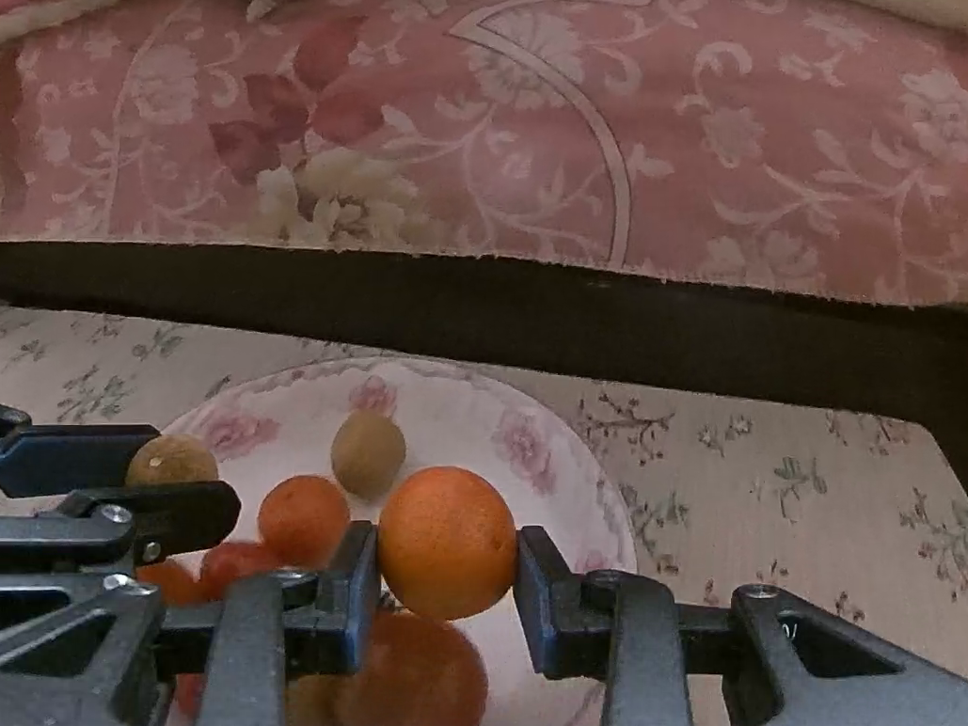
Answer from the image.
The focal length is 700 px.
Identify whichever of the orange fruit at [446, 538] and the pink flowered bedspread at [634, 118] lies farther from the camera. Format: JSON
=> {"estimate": "pink flowered bedspread"}
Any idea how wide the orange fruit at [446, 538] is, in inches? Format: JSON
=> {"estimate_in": 1.1}
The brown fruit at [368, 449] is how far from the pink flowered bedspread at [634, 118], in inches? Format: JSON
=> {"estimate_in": 6.0}
